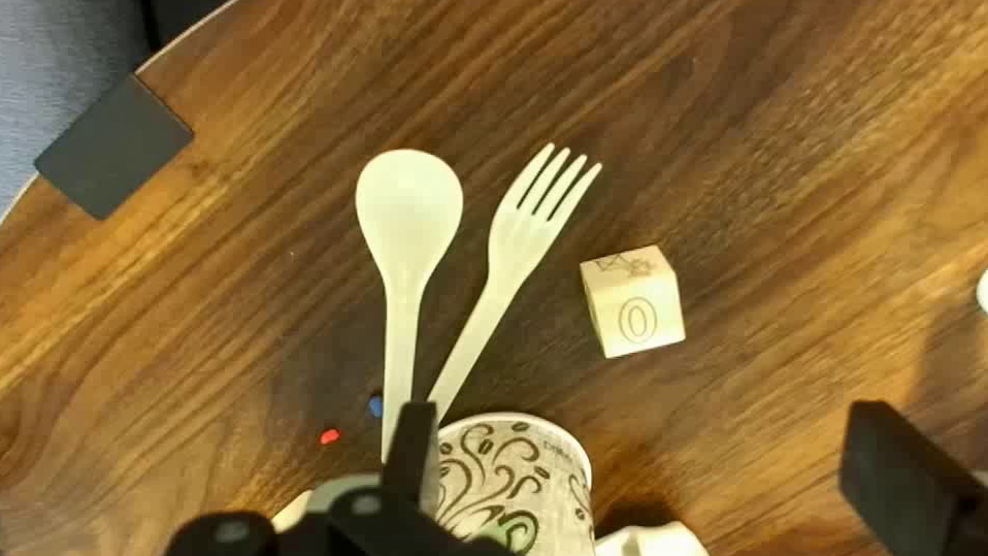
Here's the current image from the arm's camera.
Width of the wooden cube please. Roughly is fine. 3 centimeters
